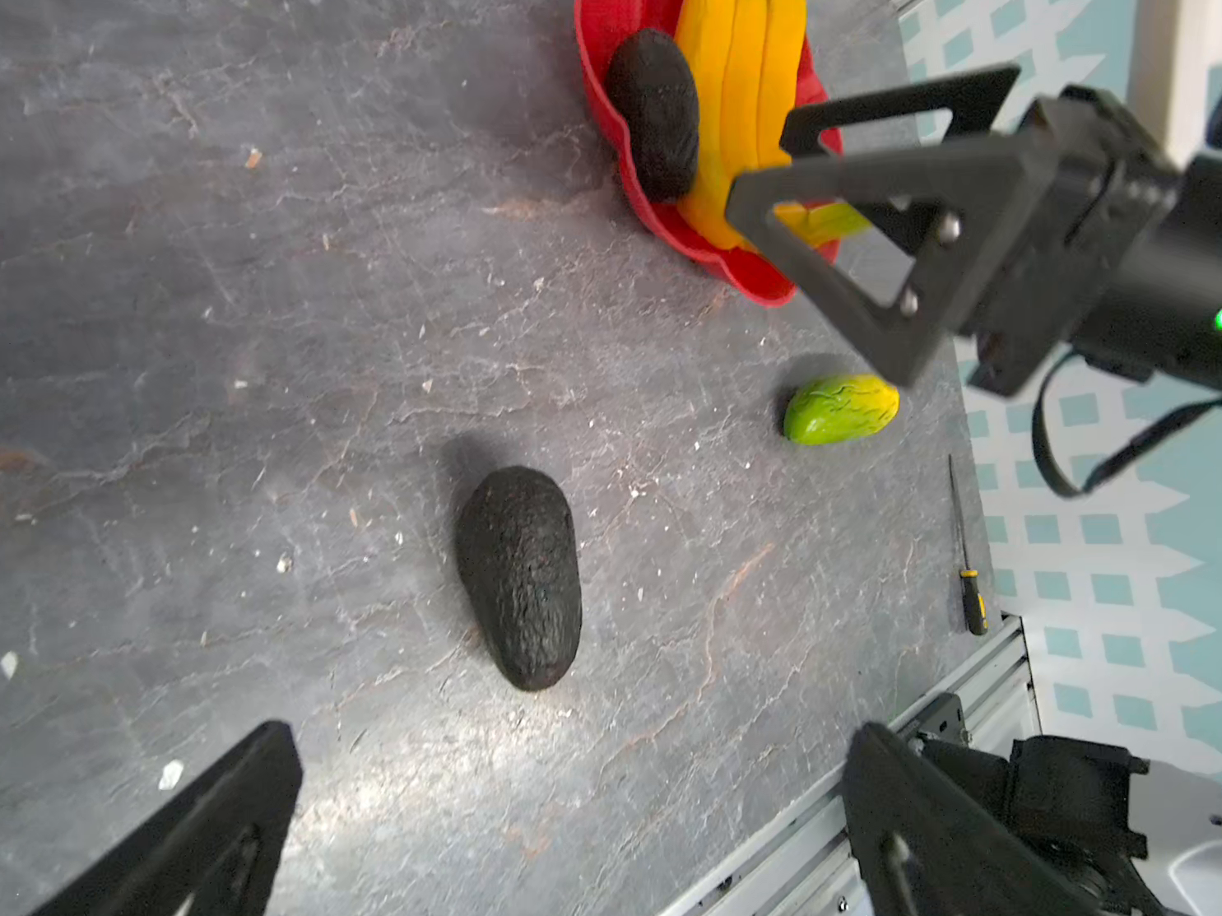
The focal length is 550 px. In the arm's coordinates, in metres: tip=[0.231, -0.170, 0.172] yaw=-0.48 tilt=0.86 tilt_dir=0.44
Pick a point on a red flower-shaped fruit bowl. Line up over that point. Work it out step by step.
Red flower-shaped fruit bowl: pixel (615, 1)
Spot straight below the gripper: (328, 641)
Error right in the picture ≈ 0.134 m
Error up in the picture ≈ 0.343 m
Picture right, in the arm's axes = (cos(yaw), sin(yaw)) = (cos(-0.48), sin(-0.48)) = (0.887, -0.462)
Picture up, in the arm's axes = (-sin(yaw), cos(yaw)) = (0.462, 0.887)
Move = error right × picture right + error up × picture up = 0.134 × (0.887, -0.462) + 0.343 × (0.462, 0.887) = (0.277, 0.242) m
Target = tip + move = (0.231, -0.170) + (0.277, 0.242) = (0.508, 0.072) m
Distance to move = √(0.277² + 0.242²) = 0.368 m
Lined up already (within 0.02 m)? 0.368 ≥ 0.02, so no
